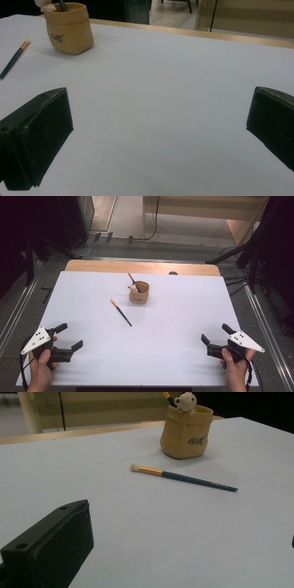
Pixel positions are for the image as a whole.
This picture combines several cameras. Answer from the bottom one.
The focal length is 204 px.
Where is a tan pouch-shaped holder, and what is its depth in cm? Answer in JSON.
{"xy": [185, 431], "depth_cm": 32.4}
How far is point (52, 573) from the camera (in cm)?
6.4
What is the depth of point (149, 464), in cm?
32.3
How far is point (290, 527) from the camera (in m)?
0.238
